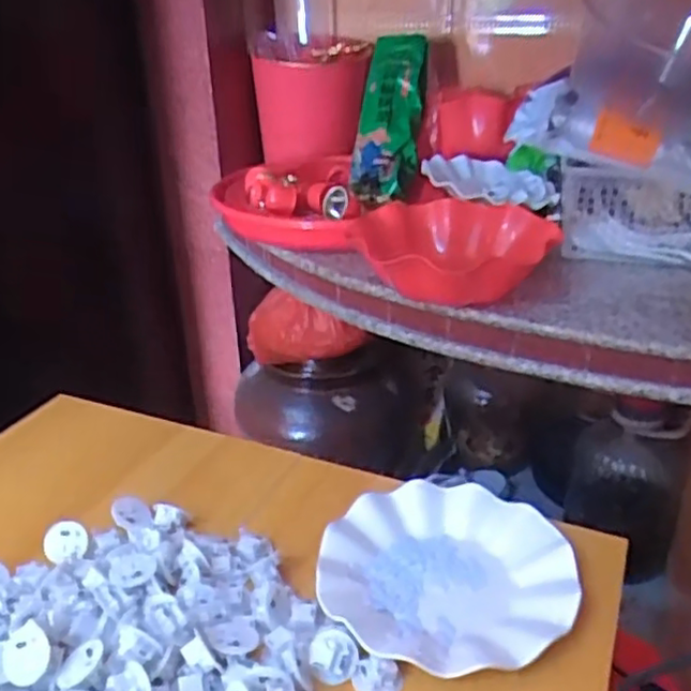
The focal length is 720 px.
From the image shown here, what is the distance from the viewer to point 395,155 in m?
1.009

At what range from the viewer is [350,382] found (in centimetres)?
114.9

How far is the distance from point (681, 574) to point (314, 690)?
2.601 ft

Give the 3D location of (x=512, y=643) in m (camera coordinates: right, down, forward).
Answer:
(0.110, 0.196, 0.470)

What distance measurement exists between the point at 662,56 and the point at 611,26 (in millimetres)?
94

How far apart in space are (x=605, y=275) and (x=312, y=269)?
0.353m

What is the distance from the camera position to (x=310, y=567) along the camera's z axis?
0.561m

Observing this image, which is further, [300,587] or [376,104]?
[376,104]

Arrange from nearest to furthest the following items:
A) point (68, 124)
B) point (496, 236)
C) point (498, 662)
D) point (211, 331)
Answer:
point (498, 662), point (496, 236), point (68, 124), point (211, 331)

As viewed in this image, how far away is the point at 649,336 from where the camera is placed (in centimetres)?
70.5

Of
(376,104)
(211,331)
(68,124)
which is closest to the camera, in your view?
(376,104)

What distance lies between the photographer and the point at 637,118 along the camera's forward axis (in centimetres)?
85.6

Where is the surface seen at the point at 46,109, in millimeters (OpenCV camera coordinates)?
(-460, -362, 1115)

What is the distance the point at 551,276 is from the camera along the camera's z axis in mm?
883

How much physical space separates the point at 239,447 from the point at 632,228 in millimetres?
518

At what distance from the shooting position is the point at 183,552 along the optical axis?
1.781 feet

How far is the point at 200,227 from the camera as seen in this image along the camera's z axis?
47.74 inches

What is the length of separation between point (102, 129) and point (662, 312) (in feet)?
2.747

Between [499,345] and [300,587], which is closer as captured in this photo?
[300,587]

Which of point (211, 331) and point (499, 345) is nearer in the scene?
point (499, 345)

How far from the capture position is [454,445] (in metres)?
1.372

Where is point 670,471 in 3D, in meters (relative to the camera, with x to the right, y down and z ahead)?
(0.501, 0.195, 1.113)

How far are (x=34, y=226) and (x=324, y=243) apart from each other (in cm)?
63.2
